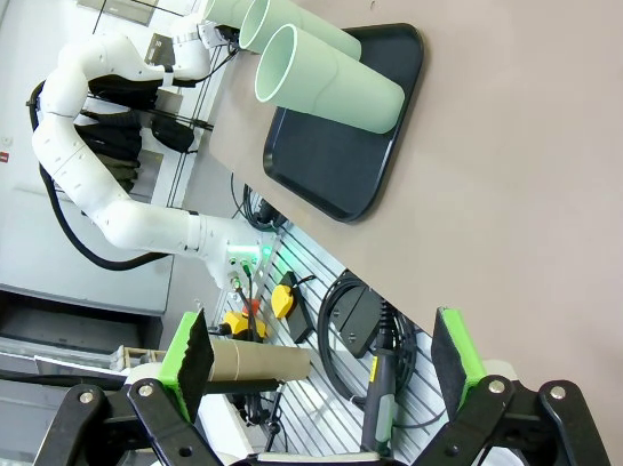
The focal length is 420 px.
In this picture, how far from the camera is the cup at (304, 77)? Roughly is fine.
39 cm
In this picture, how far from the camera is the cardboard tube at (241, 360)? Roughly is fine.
69 cm
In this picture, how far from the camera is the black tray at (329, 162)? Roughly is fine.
58 cm
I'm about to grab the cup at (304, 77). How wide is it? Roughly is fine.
7 cm
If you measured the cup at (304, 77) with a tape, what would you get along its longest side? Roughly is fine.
17 cm
